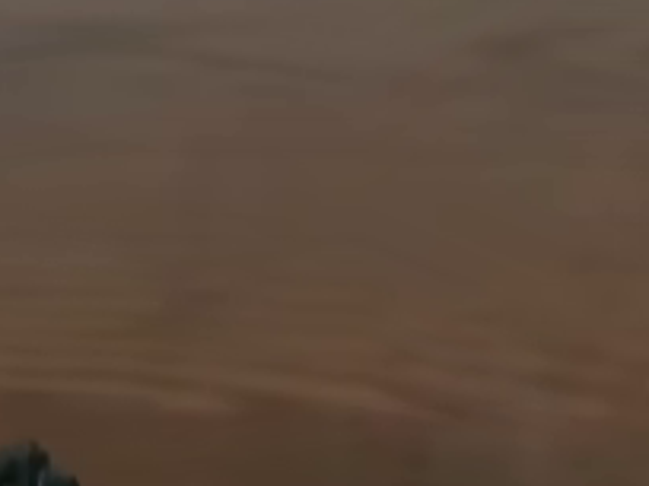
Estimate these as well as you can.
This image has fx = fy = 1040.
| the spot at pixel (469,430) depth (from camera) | 31.9 cm |
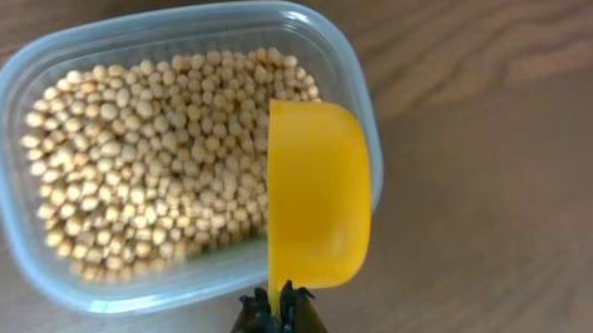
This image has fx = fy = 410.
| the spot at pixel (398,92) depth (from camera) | 28.5 cm |
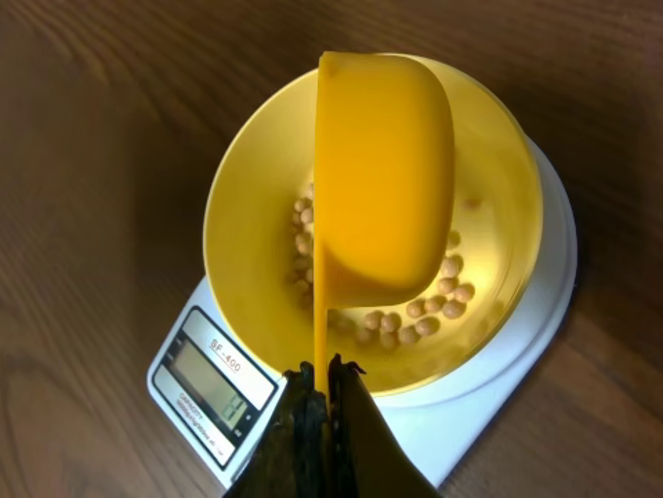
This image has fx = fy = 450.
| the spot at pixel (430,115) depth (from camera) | 9.7 cm |
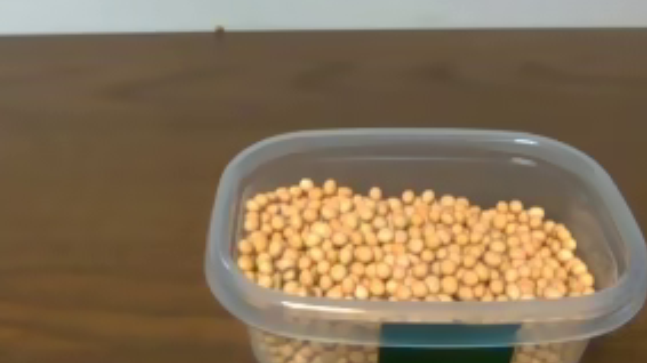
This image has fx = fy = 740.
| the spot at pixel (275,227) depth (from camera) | 30.4 cm |
